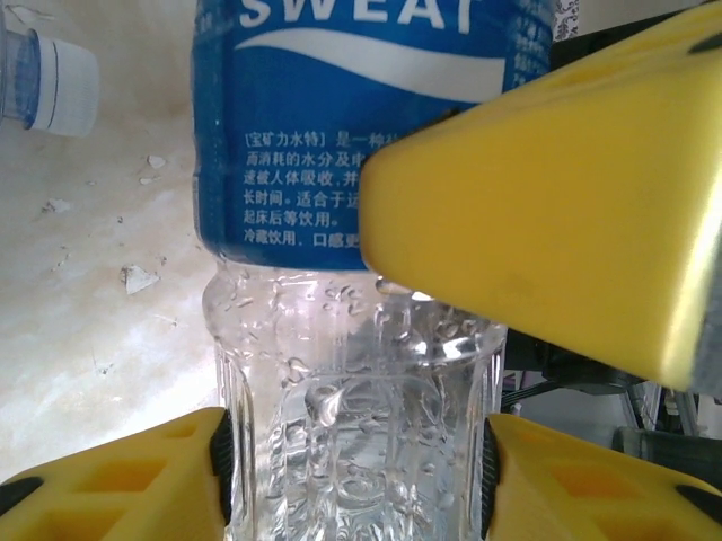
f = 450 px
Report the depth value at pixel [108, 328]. Around 18.9 centimeters.
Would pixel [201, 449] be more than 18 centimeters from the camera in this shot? no
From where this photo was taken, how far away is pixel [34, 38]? The camera is 14.6 centimeters from pixel [34, 38].
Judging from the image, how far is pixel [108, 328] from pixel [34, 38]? I get 11.0 centimeters.
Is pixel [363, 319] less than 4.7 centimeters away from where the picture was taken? no
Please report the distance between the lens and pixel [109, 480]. 7.0 centimeters or so.
